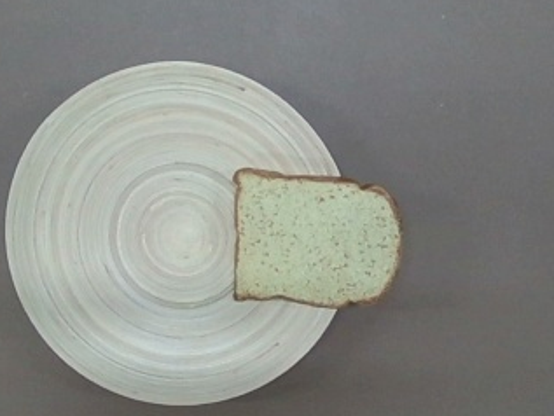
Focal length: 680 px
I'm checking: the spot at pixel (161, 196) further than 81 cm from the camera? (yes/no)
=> no
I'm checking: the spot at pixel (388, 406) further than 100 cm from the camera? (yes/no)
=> no
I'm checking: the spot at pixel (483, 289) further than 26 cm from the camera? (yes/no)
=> yes
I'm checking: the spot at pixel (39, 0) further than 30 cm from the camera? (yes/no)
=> yes
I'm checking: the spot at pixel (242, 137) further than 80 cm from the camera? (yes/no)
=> no
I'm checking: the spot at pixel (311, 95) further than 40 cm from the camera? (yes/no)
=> yes
